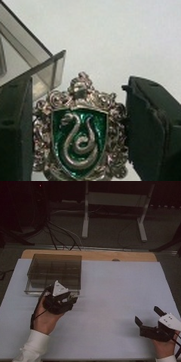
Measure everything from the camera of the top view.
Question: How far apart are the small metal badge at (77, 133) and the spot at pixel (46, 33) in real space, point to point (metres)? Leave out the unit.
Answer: 0.20

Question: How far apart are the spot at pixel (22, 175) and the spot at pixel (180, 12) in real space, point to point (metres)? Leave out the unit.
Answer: 0.29

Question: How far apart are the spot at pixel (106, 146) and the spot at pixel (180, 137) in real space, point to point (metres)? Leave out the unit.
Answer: 0.03

